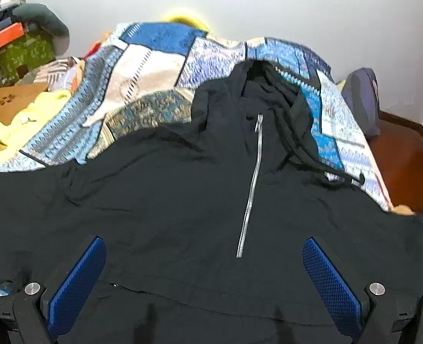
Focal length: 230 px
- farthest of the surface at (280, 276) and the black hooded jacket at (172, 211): black hooded jacket at (172, 211)
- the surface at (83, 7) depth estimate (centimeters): 110.3
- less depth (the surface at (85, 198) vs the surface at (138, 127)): surface at (85, 198)
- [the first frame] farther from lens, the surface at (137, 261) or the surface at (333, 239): surface at (333, 239)
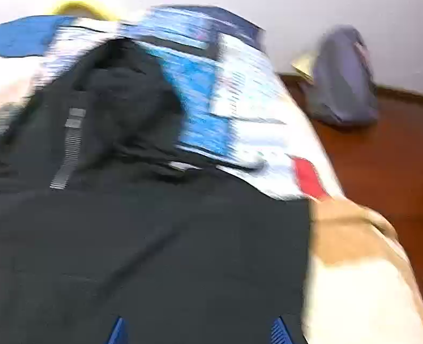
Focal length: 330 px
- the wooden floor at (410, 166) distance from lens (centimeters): 123.4
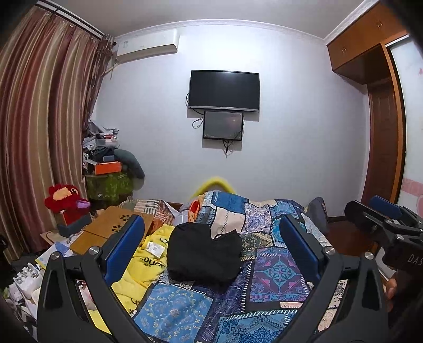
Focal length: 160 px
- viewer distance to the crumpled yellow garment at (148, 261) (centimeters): 45.4
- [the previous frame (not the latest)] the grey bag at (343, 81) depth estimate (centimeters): 131.8
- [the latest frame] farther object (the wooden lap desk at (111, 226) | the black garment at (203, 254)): wooden lap desk
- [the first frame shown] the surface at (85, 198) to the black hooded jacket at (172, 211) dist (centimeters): 11.5
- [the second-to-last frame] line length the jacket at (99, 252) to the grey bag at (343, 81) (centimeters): 133.3
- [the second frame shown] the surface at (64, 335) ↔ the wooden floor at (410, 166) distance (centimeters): 141.7
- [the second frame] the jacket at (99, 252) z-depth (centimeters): 26.3
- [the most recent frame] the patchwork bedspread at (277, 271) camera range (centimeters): 42.8
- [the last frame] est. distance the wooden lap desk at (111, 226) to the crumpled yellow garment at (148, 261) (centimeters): 42.1
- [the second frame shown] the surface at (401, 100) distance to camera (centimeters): 164.7
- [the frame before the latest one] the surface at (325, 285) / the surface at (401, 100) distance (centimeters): 177.5
